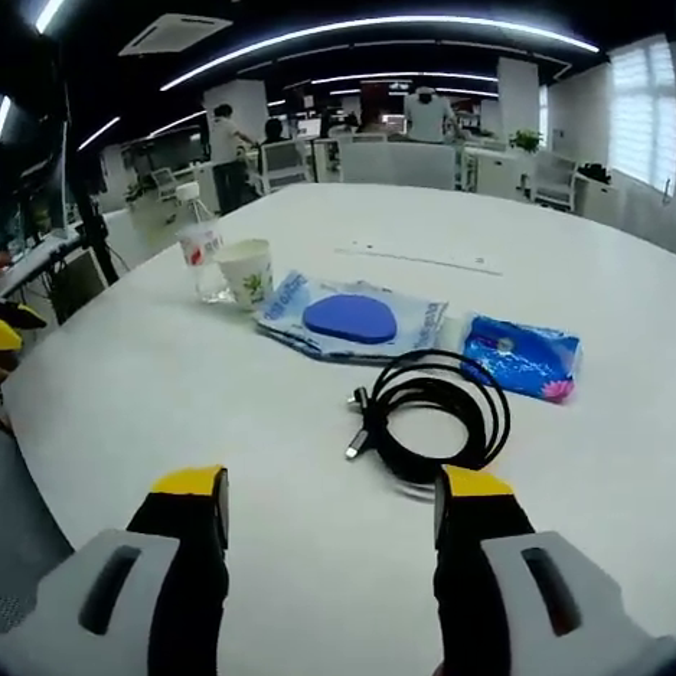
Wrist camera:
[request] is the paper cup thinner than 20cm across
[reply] yes
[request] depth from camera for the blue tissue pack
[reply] 26.2cm from the camera.
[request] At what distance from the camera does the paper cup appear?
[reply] That's 35.4cm.
